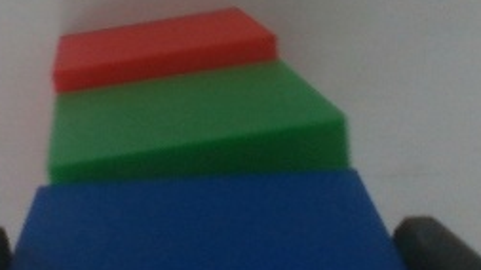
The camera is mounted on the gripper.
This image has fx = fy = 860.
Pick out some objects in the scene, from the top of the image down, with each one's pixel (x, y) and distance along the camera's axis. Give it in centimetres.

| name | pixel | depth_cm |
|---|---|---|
| red block | [196, 42] | 21.5 |
| green block | [261, 116] | 19.1 |

